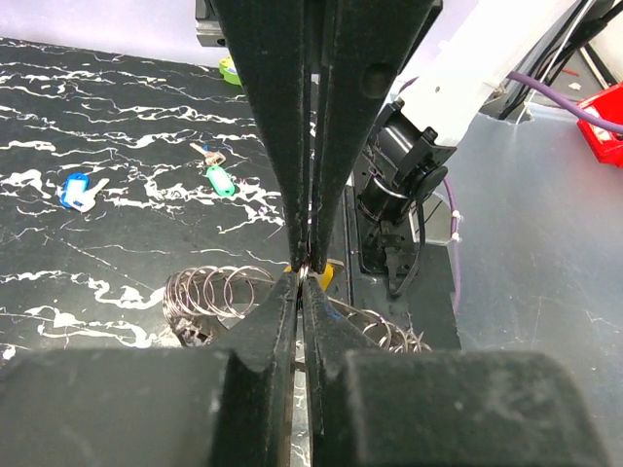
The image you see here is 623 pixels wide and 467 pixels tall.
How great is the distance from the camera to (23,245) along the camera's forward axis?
1.284 ft

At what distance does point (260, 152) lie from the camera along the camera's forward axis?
0.52 metres

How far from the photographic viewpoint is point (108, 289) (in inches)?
15.02

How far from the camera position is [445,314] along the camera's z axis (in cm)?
43.2

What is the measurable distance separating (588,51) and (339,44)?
3.25 metres

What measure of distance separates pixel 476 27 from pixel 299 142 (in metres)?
0.30

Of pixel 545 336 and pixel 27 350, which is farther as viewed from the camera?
pixel 545 336

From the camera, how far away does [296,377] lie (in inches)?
4.25

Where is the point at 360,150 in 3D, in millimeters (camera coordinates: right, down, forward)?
(16, -25, 110)

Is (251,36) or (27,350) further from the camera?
(27,350)

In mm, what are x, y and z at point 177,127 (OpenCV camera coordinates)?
(-172, -148, 516)

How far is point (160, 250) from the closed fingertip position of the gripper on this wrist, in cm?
30.7

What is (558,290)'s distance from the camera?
18.89 inches

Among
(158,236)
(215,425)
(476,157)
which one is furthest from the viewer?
(476,157)

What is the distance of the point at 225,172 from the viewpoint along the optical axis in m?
0.48

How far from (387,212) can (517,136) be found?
0.34 m

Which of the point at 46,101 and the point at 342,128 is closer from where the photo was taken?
the point at 342,128

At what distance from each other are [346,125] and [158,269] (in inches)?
13.69

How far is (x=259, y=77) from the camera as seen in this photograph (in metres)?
0.09

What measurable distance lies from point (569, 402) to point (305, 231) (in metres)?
0.10

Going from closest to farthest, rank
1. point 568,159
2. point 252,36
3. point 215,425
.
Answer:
point 215,425, point 252,36, point 568,159

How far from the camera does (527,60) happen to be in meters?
0.60

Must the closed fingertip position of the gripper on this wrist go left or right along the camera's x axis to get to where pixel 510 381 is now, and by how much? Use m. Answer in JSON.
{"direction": "right", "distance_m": 0.019}

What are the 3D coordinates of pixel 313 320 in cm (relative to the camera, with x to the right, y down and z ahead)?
(0.2, 2.1, 9.5)

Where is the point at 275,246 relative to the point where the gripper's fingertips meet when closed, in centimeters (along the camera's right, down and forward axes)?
(-3.1, -0.7, 29.3)

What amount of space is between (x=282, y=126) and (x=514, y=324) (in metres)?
0.44

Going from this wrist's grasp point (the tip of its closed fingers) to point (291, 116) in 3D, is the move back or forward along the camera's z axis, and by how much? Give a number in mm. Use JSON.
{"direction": "back", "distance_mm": 48}
